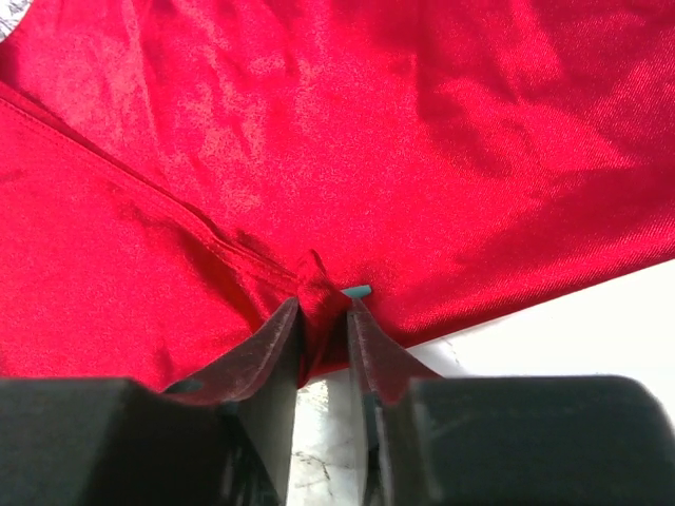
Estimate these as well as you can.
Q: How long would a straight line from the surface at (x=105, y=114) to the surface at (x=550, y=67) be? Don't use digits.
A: eight inches
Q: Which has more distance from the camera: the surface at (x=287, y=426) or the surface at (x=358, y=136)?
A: the surface at (x=358, y=136)
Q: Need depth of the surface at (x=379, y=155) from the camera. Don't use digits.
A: six inches
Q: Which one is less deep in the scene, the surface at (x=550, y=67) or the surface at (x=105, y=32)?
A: the surface at (x=550, y=67)
